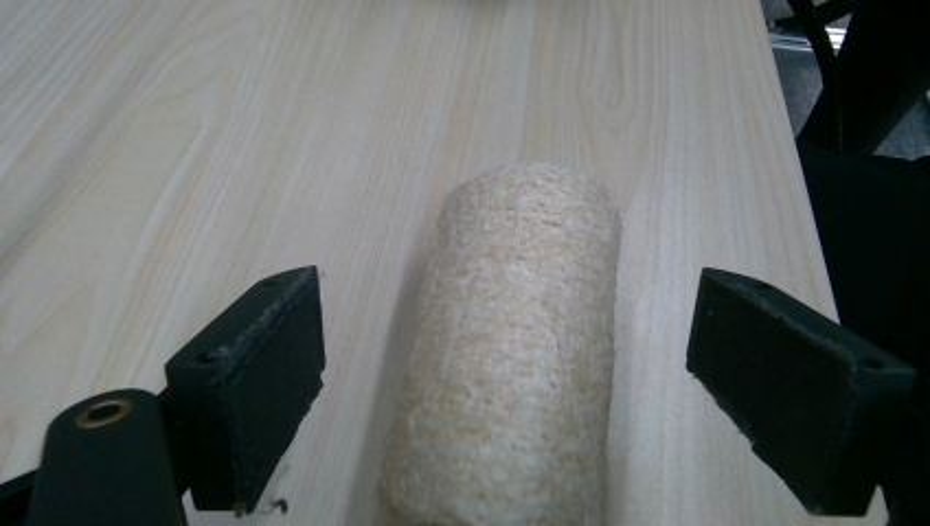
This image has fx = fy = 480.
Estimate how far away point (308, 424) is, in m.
0.133
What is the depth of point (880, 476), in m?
0.065
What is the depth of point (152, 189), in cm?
16.9
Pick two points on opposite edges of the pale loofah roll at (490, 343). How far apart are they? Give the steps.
Actual size: about 4.3 cm
Opposite edges: (417, 339), (612, 351)
Apparent size = sqrt((612 - 417)^2 + (351 - 339)^2) = 195 px
